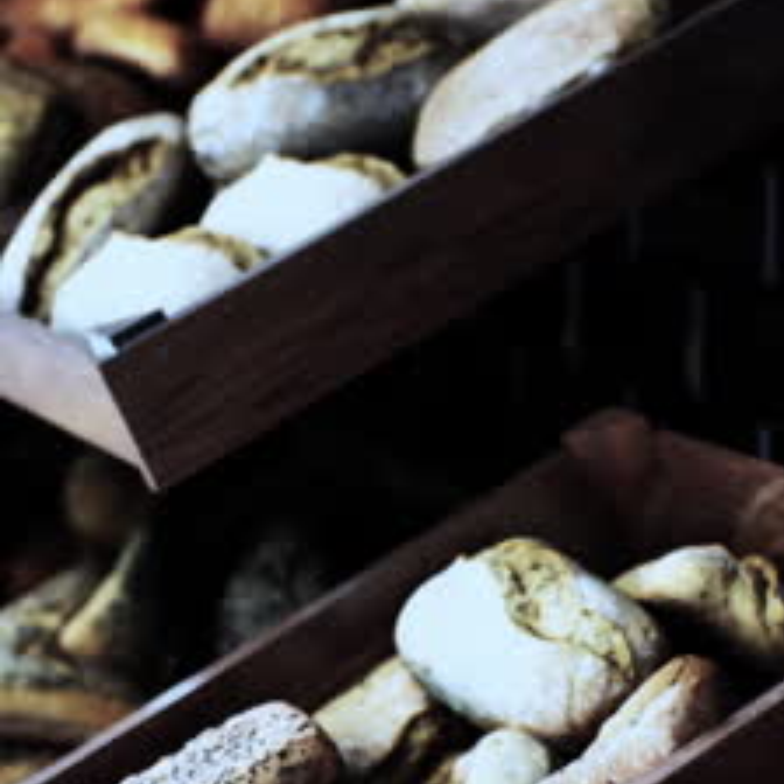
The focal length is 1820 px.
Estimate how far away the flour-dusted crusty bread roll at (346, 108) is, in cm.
133.0
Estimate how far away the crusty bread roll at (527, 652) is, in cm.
116.7
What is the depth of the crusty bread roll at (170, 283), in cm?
122.7
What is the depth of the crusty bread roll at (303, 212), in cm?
124.7
